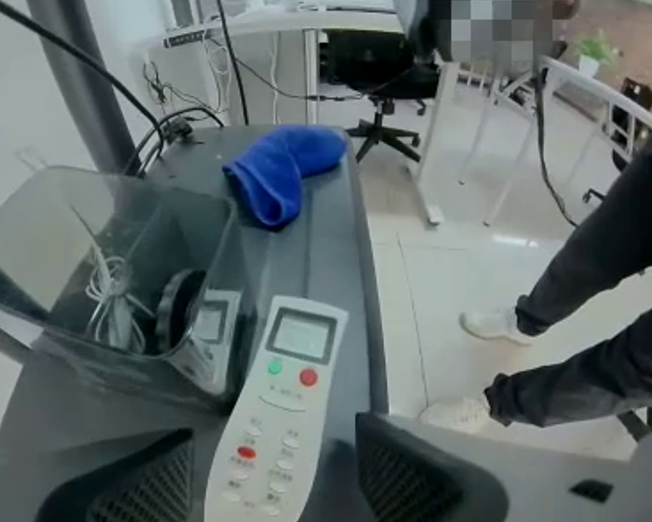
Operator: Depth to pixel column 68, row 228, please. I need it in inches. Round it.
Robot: approx. 4 inches
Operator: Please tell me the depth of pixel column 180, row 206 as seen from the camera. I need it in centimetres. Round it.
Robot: approx. 10 centimetres
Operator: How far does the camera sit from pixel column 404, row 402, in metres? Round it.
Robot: approx. 0.70 metres
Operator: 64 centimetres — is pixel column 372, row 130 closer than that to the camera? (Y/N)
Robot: N
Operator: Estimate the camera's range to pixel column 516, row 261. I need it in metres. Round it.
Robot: approx. 1.11 metres
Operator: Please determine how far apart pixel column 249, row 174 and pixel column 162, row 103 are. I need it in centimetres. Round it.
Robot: approx. 90 centimetres
